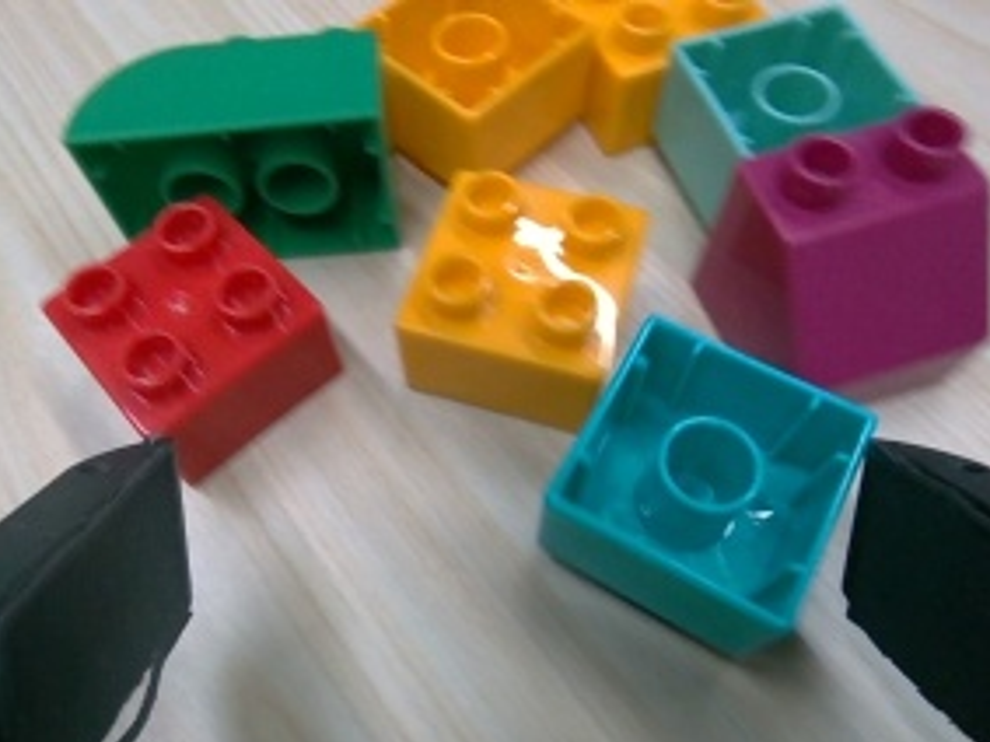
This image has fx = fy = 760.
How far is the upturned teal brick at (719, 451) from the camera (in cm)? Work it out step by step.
Physical span ~ 3.7 cm
Edge pixels: (649, 609), (761, 360)
Span in pixels = sqrt((761 - 649)**2 + (609 - 360)**2) = 273 px
Depth = focal length * physical span / span in pixels = 760 * 3.7 / 273 = 10.3 cm
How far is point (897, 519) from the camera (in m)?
0.080
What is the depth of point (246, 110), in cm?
11.6
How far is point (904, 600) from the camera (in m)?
0.080
